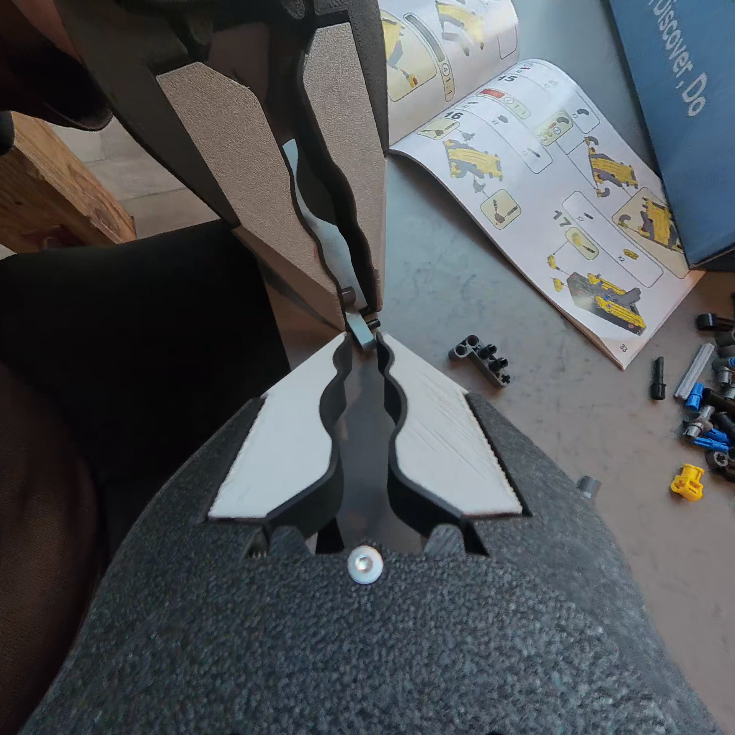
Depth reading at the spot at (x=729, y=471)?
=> It's about 0.149 meters away.
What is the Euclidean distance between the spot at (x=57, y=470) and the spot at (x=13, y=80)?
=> Looks like 0.211 meters.
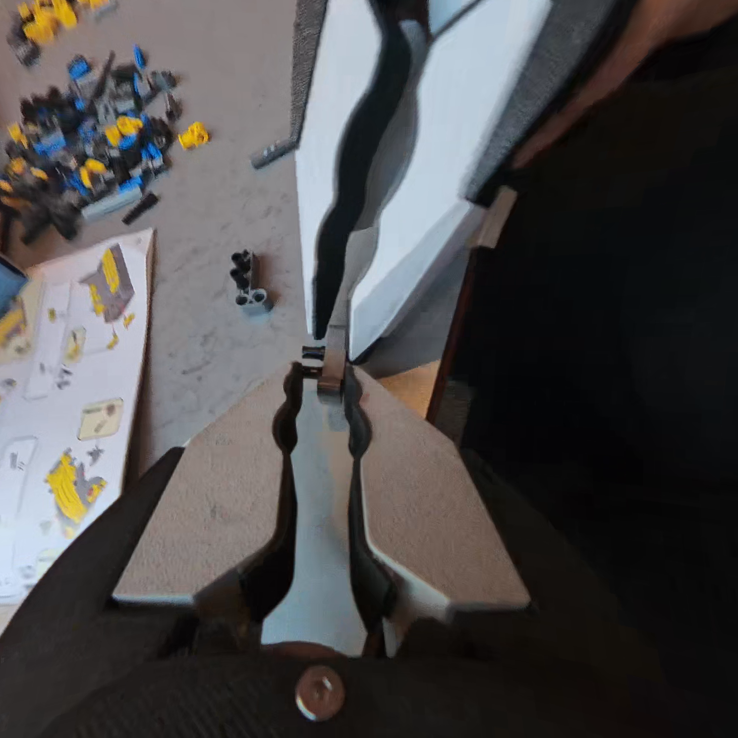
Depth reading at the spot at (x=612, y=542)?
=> It's about 0.226 meters away.
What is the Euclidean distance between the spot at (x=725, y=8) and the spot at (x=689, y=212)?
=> Looks like 0.143 meters.
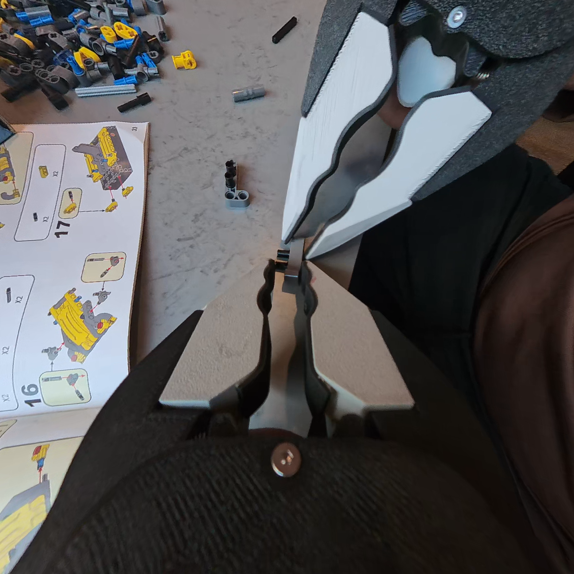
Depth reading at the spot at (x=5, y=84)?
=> It's about 0.176 meters away.
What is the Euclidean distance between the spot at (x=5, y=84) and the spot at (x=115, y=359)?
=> Looks like 0.218 meters.
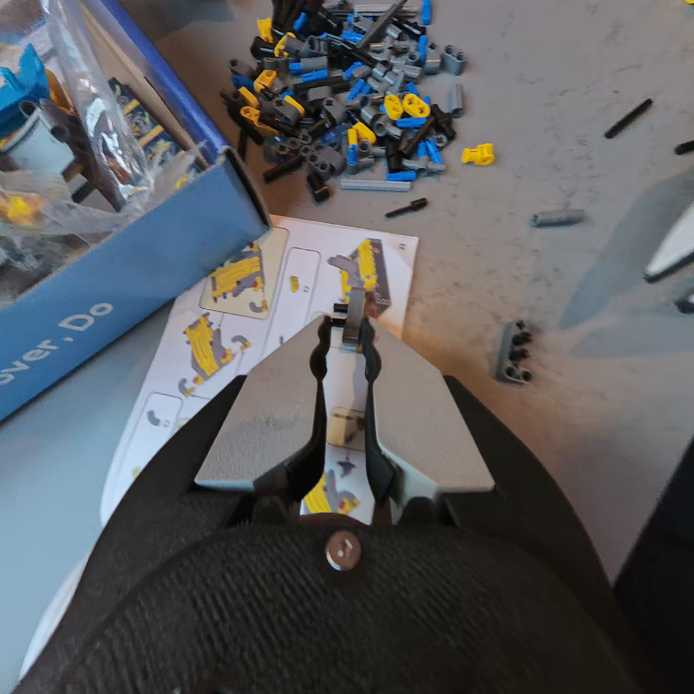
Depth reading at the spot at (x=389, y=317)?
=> It's about 0.155 meters away.
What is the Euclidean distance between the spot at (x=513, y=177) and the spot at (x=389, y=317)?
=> Looks like 0.109 meters.
